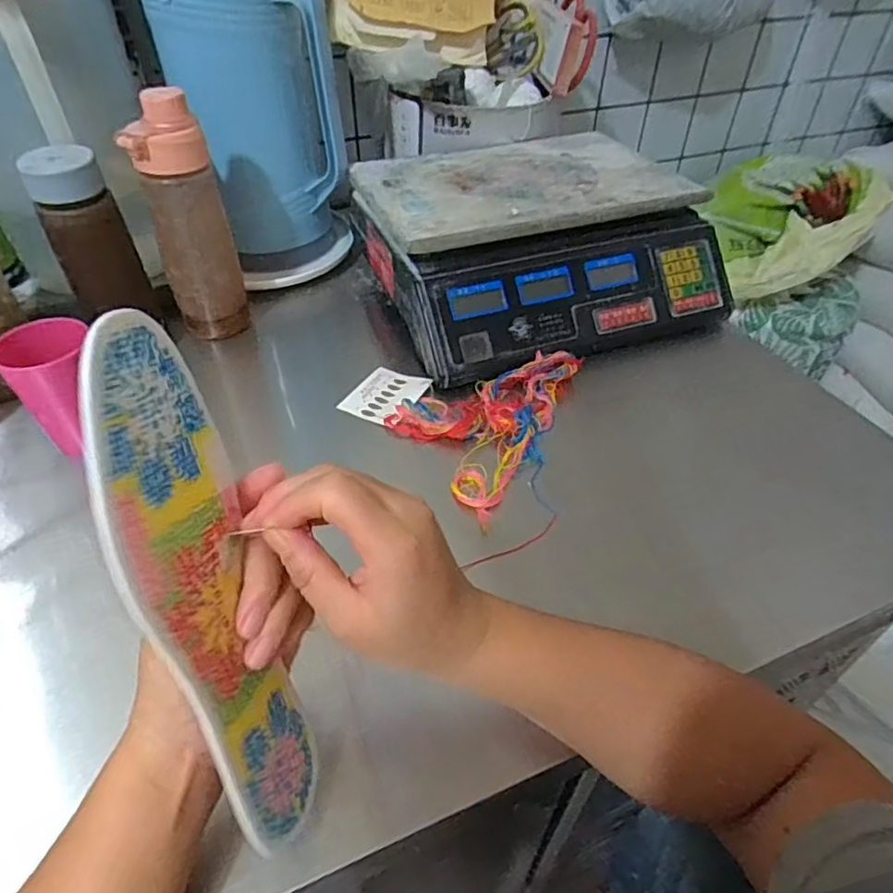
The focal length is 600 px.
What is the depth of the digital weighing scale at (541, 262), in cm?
67.0
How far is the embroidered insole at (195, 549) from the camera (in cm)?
25.9
